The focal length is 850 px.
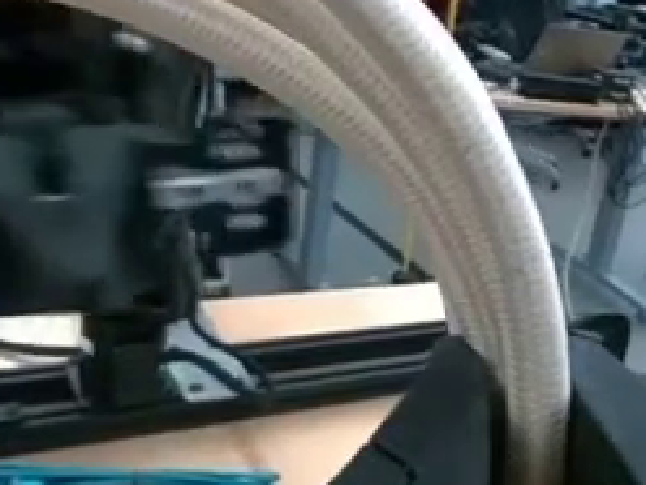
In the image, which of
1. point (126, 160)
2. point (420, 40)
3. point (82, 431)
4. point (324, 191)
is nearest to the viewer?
point (420, 40)

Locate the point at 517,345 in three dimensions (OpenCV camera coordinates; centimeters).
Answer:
(2.1, 1.1, 8.7)

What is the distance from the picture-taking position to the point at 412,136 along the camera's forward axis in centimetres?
8.6

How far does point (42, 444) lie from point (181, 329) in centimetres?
12.0

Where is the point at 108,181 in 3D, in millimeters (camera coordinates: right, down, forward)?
(-72, -21, 299)

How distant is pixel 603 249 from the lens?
3.105m

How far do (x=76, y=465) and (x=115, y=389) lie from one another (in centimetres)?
5.1

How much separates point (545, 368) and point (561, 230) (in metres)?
3.574

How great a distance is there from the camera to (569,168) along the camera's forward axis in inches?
170.13

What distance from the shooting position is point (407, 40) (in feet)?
0.269

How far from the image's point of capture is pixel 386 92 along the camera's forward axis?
0.086 metres

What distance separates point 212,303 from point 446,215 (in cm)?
67.8

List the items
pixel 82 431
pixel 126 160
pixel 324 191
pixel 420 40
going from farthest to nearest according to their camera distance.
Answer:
pixel 324 191
pixel 82 431
pixel 126 160
pixel 420 40

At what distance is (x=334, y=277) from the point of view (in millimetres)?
2914

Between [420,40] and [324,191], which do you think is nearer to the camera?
[420,40]

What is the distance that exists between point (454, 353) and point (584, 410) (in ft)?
0.065

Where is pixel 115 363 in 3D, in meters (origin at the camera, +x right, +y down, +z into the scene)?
(-0.129, 0.077, 0.558)

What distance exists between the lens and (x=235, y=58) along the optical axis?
0.312ft

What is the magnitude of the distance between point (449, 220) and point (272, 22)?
2.9 cm

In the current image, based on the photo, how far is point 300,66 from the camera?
0.093m

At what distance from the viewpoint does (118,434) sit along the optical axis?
0.565 meters

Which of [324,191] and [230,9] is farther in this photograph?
[324,191]

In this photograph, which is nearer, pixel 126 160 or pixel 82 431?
pixel 126 160
